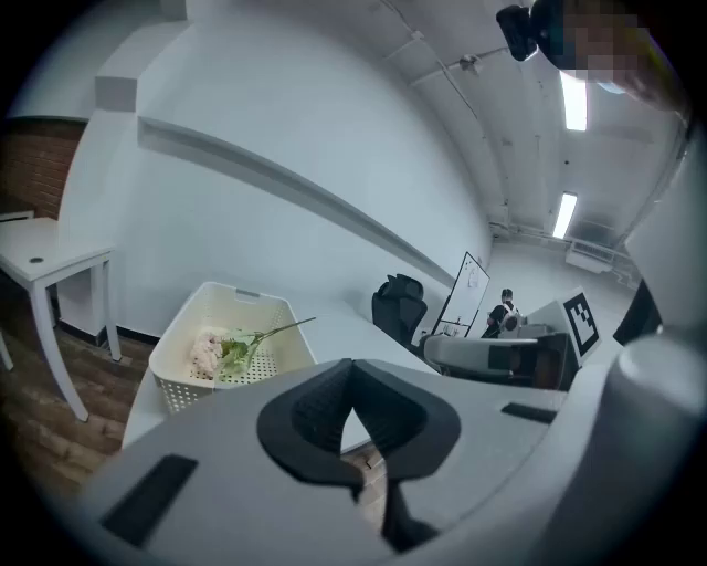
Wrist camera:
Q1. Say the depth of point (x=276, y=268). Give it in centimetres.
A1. 112.7 centimetres

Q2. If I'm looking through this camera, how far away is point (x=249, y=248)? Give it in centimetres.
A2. 98.3 centimetres

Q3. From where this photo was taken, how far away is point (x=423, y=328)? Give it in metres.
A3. 2.582 metres

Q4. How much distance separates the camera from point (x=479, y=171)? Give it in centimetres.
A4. 193.8 centimetres

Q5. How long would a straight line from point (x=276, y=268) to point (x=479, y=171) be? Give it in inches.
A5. 121.0 inches

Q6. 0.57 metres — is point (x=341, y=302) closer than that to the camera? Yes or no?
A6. no

